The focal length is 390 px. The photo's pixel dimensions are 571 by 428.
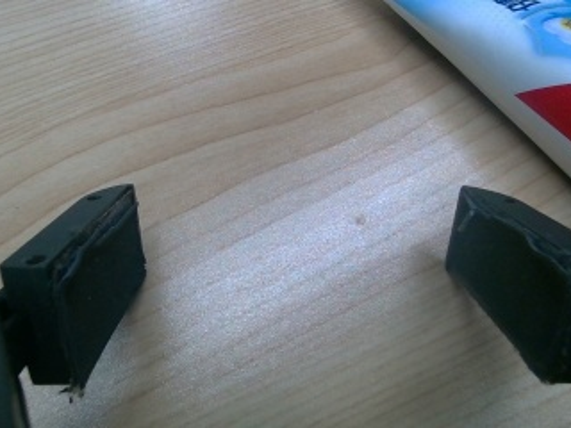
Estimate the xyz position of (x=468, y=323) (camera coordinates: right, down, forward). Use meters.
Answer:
(0.047, 0.029, 0.102)

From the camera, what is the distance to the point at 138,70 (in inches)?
5.15

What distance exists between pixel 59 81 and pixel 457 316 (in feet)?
0.470

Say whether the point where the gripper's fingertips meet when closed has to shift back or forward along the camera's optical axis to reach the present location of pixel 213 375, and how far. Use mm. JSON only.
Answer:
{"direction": "back", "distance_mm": 18}

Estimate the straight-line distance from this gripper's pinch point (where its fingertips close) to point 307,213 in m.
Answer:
0.002

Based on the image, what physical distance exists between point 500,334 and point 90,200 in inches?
4.14

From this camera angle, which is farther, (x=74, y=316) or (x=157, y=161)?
(x=157, y=161)

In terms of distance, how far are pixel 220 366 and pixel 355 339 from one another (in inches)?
1.36

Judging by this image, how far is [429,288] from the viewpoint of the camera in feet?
0.346

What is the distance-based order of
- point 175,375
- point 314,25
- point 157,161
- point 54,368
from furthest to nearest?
point 314,25 > point 157,161 > point 175,375 > point 54,368

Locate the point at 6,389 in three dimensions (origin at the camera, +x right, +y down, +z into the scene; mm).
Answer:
(-35, 22, 46)

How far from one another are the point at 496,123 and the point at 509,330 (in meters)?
0.078

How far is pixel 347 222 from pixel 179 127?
0.198ft

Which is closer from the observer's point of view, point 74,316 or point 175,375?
point 74,316

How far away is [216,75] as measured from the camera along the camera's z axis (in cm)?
13.1

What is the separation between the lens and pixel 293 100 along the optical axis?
12.9 centimetres

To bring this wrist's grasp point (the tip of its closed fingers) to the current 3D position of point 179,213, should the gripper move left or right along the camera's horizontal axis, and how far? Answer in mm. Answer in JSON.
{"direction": "left", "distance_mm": 36}

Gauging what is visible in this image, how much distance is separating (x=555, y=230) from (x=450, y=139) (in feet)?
0.196

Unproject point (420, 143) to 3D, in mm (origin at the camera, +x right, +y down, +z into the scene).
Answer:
(42, -22, 124)

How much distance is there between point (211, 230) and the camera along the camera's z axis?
0.109 m

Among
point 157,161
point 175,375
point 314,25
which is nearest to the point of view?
point 175,375

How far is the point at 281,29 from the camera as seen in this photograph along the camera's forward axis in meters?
0.142

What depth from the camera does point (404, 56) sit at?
0.457 feet

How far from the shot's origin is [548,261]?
67 millimetres

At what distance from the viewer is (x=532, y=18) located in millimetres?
111

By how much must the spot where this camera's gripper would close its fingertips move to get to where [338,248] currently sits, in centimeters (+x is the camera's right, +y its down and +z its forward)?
(0.9, 0.8, -0.3)

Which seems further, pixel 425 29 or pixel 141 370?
pixel 425 29
